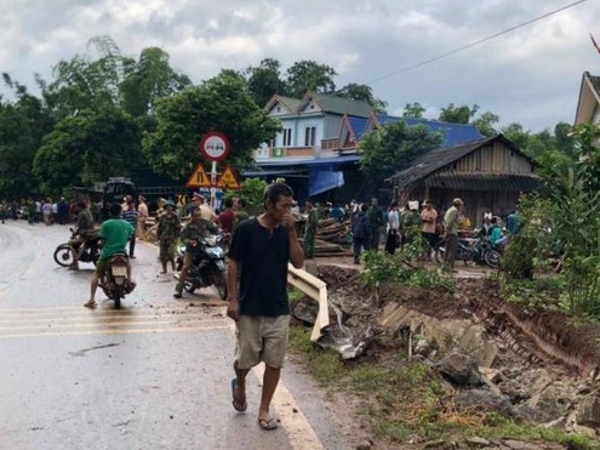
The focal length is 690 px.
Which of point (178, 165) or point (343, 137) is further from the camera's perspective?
point (343, 137)

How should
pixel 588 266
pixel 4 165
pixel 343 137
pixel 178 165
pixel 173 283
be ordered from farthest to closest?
pixel 4 165
pixel 343 137
pixel 178 165
pixel 173 283
pixel 588 266

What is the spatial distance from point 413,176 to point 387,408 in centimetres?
2282

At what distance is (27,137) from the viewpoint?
55836 millimetres

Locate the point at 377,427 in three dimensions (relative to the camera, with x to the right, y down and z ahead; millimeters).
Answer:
(597, 1556, 5293)

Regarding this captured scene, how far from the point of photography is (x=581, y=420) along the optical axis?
6077 millimetres

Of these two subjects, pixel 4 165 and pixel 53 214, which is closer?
pixel 53 214

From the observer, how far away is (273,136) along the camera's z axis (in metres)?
36.7

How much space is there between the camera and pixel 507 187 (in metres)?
29.6

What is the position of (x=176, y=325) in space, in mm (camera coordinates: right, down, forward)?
(-1719, 1401, 9673)

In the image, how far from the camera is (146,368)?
7.07 metres

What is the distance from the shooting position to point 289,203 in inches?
210

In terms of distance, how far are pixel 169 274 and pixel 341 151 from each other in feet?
86.9

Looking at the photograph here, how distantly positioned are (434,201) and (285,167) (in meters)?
17.1

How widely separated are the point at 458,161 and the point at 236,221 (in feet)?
54.0

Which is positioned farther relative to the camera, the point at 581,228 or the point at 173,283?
the point at 173,283

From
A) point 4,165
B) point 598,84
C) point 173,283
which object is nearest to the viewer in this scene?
point 173,283

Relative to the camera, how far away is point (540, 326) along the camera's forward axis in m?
8.61

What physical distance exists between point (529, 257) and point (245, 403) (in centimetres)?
652

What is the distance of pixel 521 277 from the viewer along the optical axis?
10.8 m

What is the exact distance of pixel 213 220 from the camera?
14285 mm

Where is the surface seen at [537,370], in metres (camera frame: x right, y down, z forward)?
(2.77, 1.69, 7.98)

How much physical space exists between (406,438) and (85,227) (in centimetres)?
1295
